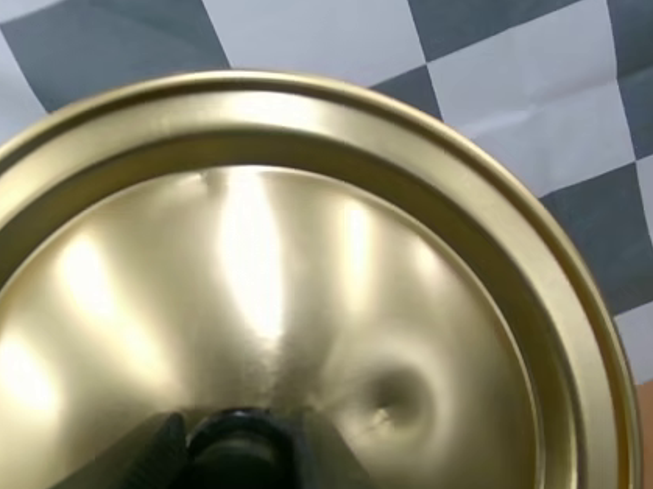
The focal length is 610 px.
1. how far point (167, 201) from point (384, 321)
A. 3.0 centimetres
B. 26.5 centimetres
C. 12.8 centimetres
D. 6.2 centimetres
D
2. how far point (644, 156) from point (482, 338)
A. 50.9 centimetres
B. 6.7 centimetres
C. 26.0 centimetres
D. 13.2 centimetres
A
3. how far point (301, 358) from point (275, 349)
0.7 centimetres
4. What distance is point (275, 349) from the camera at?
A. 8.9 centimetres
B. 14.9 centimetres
B
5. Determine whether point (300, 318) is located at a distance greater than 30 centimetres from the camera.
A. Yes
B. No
B
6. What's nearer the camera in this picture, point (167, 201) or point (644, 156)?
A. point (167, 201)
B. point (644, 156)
A
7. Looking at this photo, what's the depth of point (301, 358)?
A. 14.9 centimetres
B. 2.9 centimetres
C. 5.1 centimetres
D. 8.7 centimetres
A
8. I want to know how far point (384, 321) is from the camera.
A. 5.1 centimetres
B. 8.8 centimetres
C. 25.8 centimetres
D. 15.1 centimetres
D
